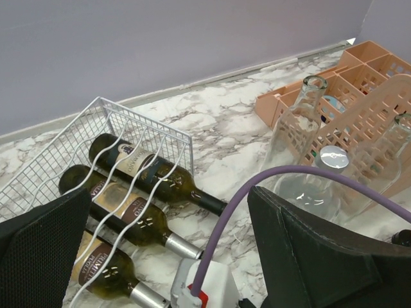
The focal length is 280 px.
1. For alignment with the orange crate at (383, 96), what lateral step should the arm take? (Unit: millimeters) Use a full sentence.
The left/right gap between the gripper fingers and the orange crate at (383, 96) measures 275 millimeters right.
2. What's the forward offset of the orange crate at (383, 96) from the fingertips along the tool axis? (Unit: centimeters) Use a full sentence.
In the gripper's forward direction, the gap from the tips to the orange crate at (383, 96) measures 21.3 centimeters.
